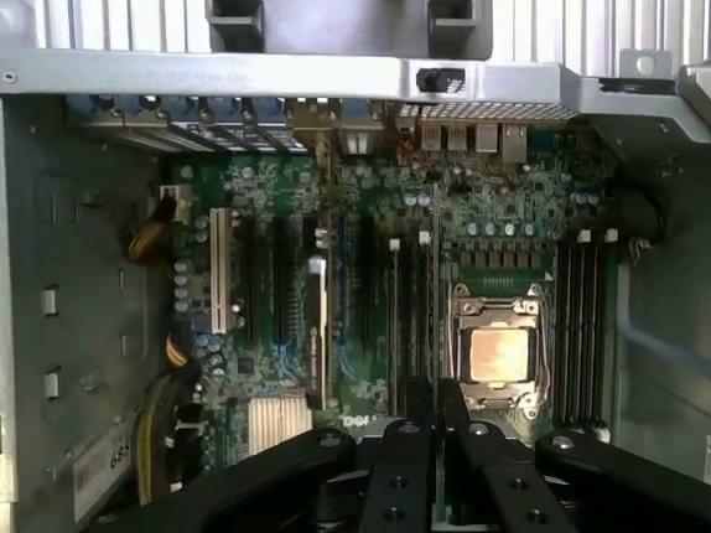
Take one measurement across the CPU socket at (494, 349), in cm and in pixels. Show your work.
Physical size ≈ 8.2 cm
Opposite edges: (493, 407), (495, 297)
Size in the image = √((495 - 493)² + (407 - 297)²) = 110 px
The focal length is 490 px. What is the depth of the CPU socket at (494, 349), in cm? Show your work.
Distance = focal length · physical size / size in the image = 490 · 8.2 / 110 = 36.5 cm
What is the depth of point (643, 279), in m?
0.339
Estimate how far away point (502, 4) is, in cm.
36.6
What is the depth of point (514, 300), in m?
0.356
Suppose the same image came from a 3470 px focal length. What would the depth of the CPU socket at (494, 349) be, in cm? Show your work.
Distance = focal length · physical size / size in the image = 3470 · 8.2 / 110 = 258.7 cm
